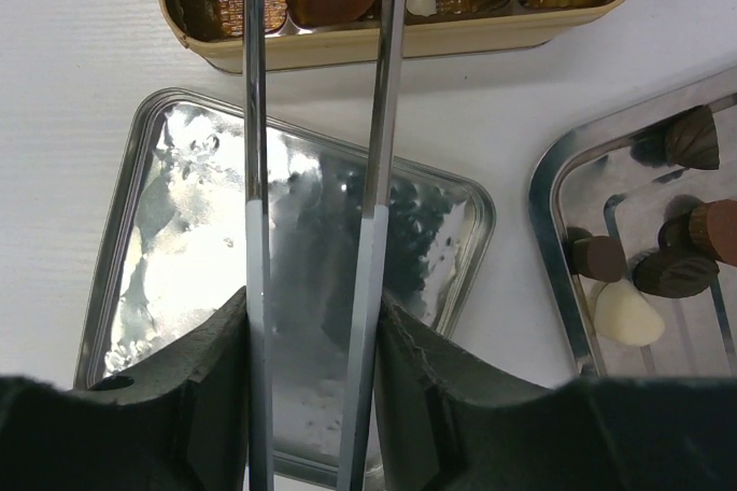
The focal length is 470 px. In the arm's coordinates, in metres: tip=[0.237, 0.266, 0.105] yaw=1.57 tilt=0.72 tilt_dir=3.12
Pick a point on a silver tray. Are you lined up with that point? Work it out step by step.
Silver tray: at (170, 267)
Going straight down, the gripper lands at: (311, 243)
Gap right in the image ≈ -0.074 m
Gap up in the image ≈ -0.013 m
Image right, in the arm's axes = (cos(yaw), sin(yaw)) = (cos(1.57), sin(1.57)) = (0.001, 1.000)
Image up, in the arm's axes = (-sin(yaw), cos(yaw)) = (-1.000, 0.001)
Move = gap right * image right + gap up * image up = -0.074 * (0.001, 1.000) + (-0.013) * (-1.000, 0.001) = (0.013, -0.074) m
New position = tip + move = (0.237, 0.266) + (0.013, -0.074) = (0.250, 0.192) m
Length of the move = sqrt(0.013^2 + (-0.074)^2) = 0.075 m
Lined up (within 0.02 m)? 0.075 >= 0.02, so no
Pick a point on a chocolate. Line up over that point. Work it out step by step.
Chocolate: at (692, 145)
Going straight down, the gripper lands at: (311, 243)
Gap right in the image ≈ 0.181 m
Gap up in the image ≈ 0.050 m
Image right, in the arm's axes = (cos(yaw), sin(yaw)) = (cos(1.57), sin(1.57)) = (0.001, 1.000)
Image up, in the arm's axes = (-sin(yaw), cos(yaw)) = (-1.000, 0.001)
Move = gap right * image right + gap up * image up = 0.181 * (0.001, 1.000) + 0.050 * (-1.000, 0.001) = (-0.050, 0.181) m
New position = tip + move = (0.237, 0.266) + (-0.050, 0.181) = (0.187, 0.447) m
Length of the move = sqrt((-0.050)^2 + 0.181^2) = 0.188 m
Lined up already (within 0.02 m)? 0.188 >= 0.02, so no
